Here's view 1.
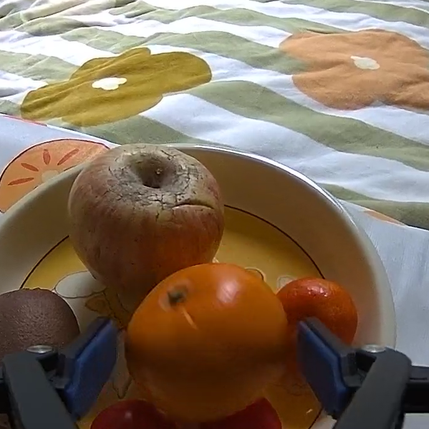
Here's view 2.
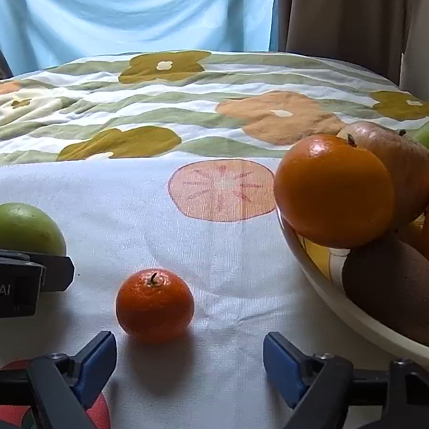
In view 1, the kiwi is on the left.
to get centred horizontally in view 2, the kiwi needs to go left.
